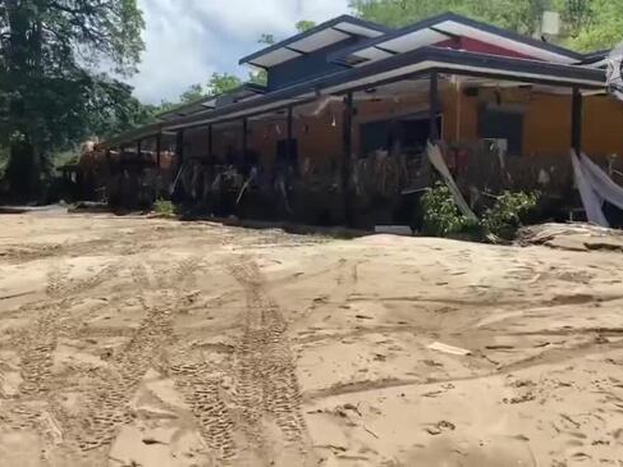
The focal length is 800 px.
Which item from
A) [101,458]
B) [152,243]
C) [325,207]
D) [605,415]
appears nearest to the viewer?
[101,458]

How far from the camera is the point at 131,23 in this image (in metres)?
34.3

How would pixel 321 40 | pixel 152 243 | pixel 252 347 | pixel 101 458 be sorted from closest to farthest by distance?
pixel 101 458
pixel 252 347
pixel 152 243
pixel 321 40

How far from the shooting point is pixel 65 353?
482 centimetres

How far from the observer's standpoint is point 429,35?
16.4m

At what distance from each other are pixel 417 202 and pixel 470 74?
233 centimetres

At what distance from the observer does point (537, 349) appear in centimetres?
494

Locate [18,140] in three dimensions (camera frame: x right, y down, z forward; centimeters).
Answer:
(-1122, -358, 3047)

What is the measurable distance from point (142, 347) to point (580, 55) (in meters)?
14.5

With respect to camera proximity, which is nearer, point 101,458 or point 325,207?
point 101,458

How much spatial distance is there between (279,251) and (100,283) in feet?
8.29

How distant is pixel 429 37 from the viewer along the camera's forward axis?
1656 cm

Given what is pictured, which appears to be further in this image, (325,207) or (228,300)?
(325,207)

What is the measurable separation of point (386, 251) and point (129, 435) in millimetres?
5215

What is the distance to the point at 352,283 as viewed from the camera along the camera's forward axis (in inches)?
266

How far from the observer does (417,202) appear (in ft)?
40.5

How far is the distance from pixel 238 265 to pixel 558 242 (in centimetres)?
414

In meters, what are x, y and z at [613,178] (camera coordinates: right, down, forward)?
(5.06, -0.92, 13.61)

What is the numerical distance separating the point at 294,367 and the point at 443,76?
9.86 m

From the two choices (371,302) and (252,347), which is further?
(371,302)

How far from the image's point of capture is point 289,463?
349 cm

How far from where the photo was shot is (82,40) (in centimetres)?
3269

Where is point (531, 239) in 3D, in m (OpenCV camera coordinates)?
(2.79, 0.08, 10.28)
